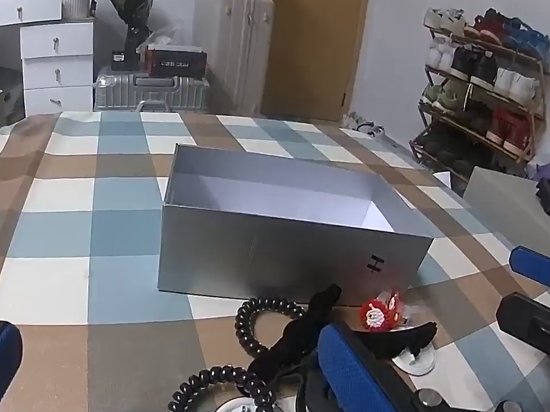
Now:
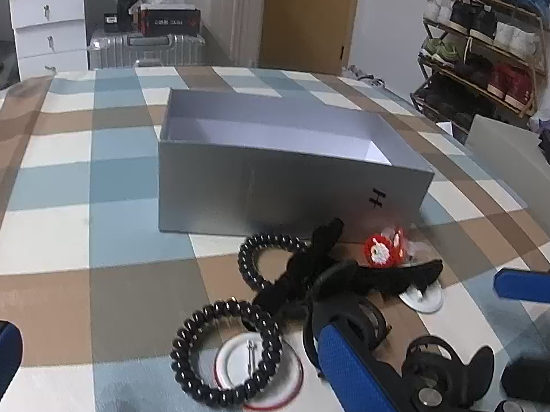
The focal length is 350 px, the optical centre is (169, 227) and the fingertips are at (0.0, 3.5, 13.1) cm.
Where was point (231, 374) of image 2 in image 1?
out of view
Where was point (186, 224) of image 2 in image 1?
[186, 284]
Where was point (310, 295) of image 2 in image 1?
[305, 363]
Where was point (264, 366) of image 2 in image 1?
out of view
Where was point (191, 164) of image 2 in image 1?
[194, 228]
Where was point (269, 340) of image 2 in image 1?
[263, 408]
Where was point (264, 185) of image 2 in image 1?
[266, 250]
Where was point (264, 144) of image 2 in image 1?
[269, 212]
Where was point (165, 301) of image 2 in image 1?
[162, 363]
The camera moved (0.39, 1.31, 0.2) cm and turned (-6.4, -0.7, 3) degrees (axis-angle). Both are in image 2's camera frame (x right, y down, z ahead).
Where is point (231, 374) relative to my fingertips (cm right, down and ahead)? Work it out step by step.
In image 1: out of view, so can't triangulate
Estimated depth ≈ 14.9 cm
Right of the camera ≈ 2.8 cm
Down from the camera ≈ 6.8 cm
From the fingertips = (right, down, depth) − fingertips = (2.8, 6.8, 14.9) − (0.0, 3.5, 13.1) = (2.8, 3.3, 1.8) cm
Between the fingers? no
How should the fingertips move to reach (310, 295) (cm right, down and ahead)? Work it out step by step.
In image 1: (305, 363)
Lens distortion: too large to triangulate
Estimated depth ≈ 15.3 cm
Right of the camera ≈ 6.6 cm
Down from the camera ≈ 3.2 cm
From the fingertips = (right, down, depth) − fingertips = (6.6, 3.2, 15.3) − (0.0, 3.5, 13.1) = (6.6, -0.3, 2.2) cm
Between the fingers? no
